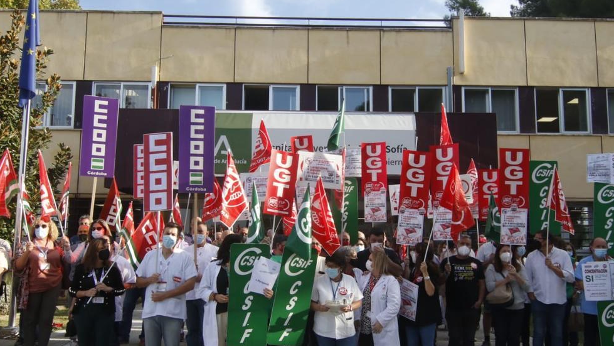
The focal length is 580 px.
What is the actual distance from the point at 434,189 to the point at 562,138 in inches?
441

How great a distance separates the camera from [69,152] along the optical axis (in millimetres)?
13560

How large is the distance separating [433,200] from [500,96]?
10843 millimetres

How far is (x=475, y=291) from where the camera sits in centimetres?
792

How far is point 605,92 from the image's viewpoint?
19.0 m

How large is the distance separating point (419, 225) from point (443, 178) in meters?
0.91

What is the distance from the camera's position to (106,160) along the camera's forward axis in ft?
32.8

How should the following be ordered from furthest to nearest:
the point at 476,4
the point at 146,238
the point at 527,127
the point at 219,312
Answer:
the point at 476,4 > the point at 527,127 > the point at 146,238 > the point at 219,312

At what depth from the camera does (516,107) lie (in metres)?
19.0

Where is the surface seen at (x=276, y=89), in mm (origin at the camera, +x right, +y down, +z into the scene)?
(-982, -2738, 19315)

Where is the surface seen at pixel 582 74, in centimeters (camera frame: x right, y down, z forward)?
(911, -326, 1905)

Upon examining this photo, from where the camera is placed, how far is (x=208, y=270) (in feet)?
23.6

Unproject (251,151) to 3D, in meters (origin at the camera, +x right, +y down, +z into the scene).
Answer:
(-1.62, -0.62, 17.10)

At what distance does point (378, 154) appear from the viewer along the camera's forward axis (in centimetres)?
1122

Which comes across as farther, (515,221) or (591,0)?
(591,0)

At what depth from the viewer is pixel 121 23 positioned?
19.4m

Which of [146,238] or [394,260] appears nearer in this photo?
[394,260]

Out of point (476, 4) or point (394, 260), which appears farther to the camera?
point (476, 4)

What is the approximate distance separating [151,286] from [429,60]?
14.4 metres

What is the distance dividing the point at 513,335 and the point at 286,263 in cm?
359

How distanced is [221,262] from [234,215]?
3374 mm

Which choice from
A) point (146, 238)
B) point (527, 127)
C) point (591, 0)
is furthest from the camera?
point (591, 0)

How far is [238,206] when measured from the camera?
415 inches
